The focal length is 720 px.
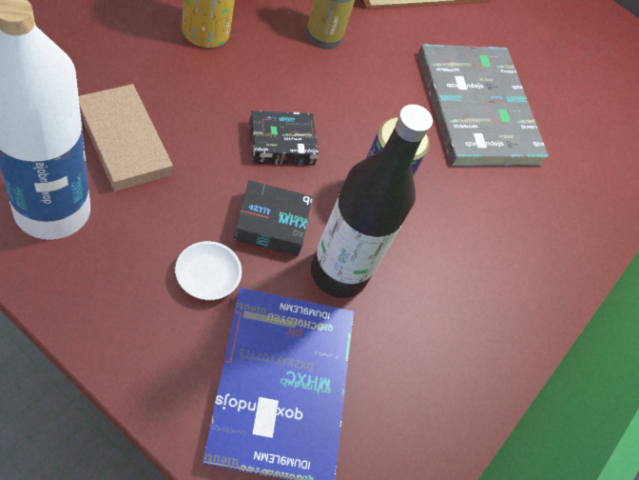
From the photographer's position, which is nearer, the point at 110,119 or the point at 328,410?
the point at 328,410

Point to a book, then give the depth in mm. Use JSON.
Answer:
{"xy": [480, 107], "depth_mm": 1074}

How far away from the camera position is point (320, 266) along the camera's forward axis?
85.7cm

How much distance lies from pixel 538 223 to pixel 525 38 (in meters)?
0.376

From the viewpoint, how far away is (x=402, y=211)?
734mm

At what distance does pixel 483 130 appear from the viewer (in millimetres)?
1050

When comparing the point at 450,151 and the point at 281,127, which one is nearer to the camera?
the point at 281,127

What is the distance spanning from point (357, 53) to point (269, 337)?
505mm

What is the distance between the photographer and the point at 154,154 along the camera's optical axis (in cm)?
91.0

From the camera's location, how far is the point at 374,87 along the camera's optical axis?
108.1 centimetres

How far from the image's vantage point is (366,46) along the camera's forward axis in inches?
44.17

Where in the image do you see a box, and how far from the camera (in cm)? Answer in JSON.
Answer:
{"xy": [124, 137], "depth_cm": 91.3}

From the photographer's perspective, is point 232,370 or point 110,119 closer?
point 232,370

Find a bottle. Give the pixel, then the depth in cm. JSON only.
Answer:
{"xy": [34, 124], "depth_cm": 66.9}

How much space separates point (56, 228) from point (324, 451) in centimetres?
39.6

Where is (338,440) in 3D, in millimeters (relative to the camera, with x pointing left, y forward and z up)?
(-21, 779, -218)

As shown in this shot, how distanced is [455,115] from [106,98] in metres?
0.493

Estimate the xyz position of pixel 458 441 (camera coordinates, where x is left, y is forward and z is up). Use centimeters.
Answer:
(-16.1, 82.4, -23.2)

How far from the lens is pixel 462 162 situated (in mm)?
1033

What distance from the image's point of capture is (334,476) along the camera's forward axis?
2.485 feet
